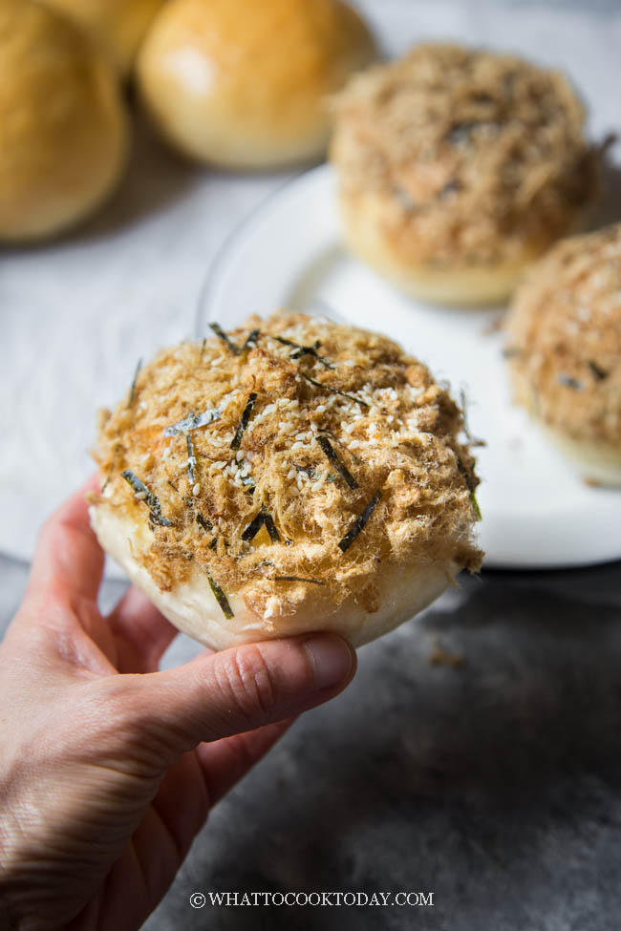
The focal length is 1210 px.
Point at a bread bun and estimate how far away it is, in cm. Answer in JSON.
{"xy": [286, 483], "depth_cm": 28.3}
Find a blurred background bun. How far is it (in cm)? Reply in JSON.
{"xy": [460, 170], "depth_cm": 43.9}
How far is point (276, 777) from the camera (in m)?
0.388
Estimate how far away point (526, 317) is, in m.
0.422
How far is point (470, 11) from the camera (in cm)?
61.4
